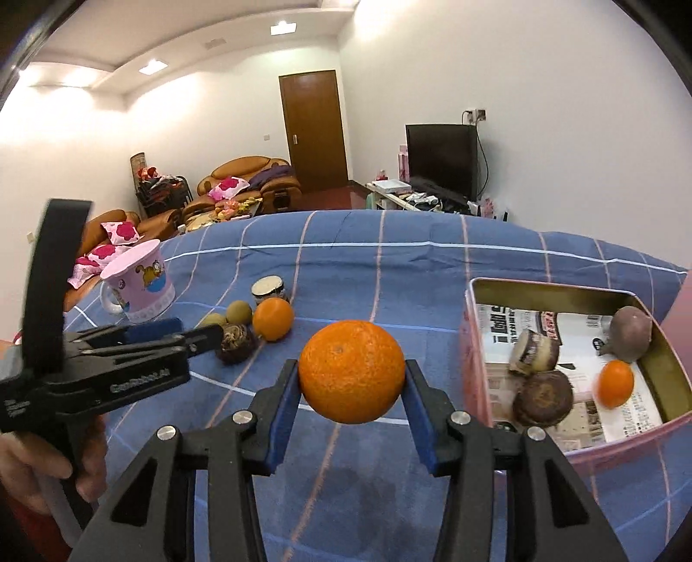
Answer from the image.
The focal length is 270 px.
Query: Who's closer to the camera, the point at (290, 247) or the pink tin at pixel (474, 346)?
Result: Of the two, the point at (290, 247) and the pink tin at pixel (474, 346), the one nearest the camera is the pink tin at pixel (474, 346).
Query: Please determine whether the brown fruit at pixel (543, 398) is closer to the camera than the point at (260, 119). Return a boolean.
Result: True
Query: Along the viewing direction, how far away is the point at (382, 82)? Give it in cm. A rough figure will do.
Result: In this image, the depth of the point at (382, 82) is roughly 209cm.
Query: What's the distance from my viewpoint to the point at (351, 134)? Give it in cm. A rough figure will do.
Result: The camera sees the point at (351, 134) at a depth of 354cm.
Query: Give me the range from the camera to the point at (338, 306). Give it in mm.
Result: Measured from the camera, the point at (338, 306) is 259mm away.
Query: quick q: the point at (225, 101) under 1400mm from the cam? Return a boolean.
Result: False
